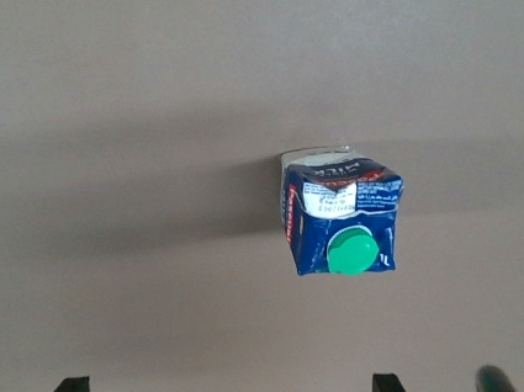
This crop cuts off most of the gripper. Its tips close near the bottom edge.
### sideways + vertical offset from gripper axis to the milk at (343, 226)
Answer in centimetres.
Move the gripper 6.4 cm to the right and 3.2 cm up.

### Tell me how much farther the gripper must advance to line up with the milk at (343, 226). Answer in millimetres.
It's 149 mm.

